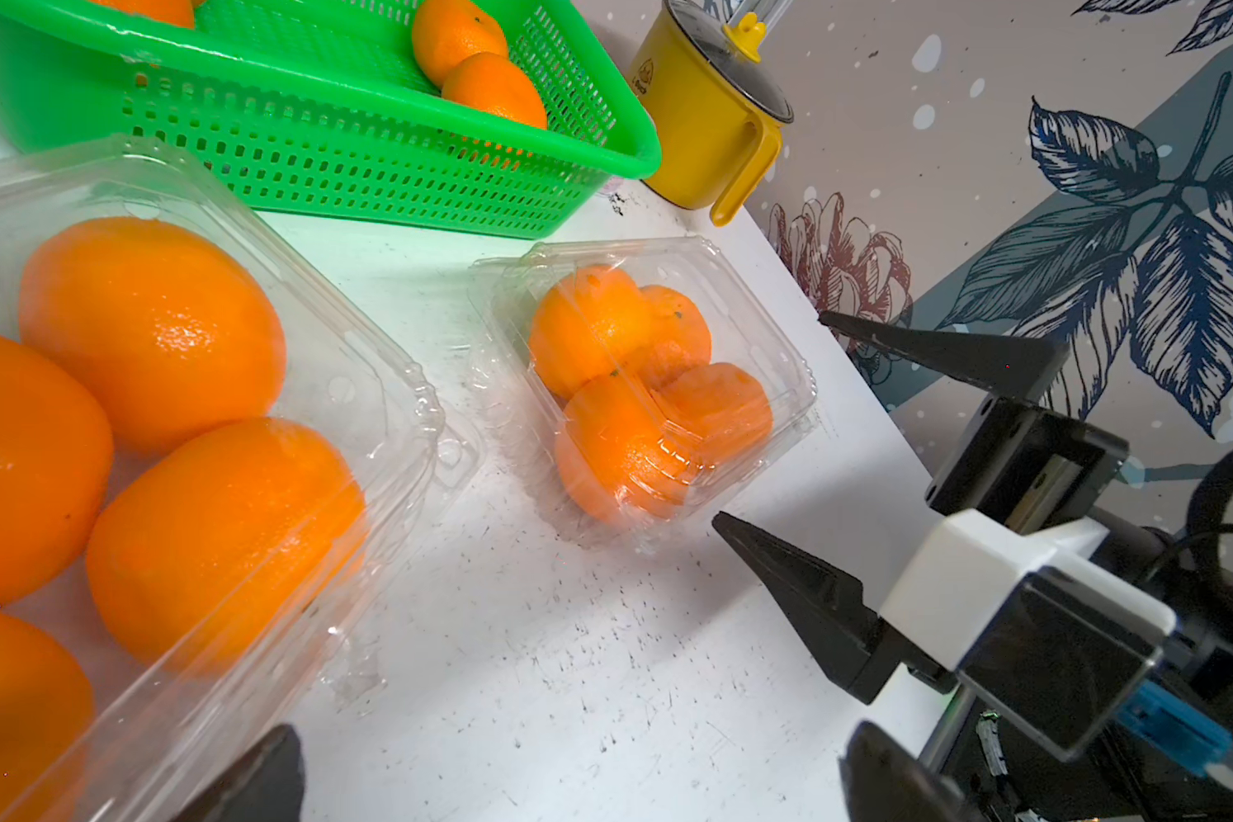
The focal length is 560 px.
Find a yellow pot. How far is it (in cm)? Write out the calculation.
Pixel: (719, 108)
Endpoints: (630, 71), (781, 141)
Span in pixels = √((781 - 630)² + (141 - 71)²) = 166 px
True span ≈ 16.5 cm
Distance = focal length · true span / span in pixels = 560 · 16.5 / 166 = 55.7 cm
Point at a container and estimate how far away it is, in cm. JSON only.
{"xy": [516, 428], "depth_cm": 31.7}
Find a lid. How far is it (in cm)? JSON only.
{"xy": [702, 29], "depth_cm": 53.0}
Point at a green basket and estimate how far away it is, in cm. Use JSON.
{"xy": [290, 91], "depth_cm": 21.7}
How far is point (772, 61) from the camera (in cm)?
76.2
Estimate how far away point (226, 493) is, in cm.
14.8
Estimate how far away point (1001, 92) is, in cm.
57.3
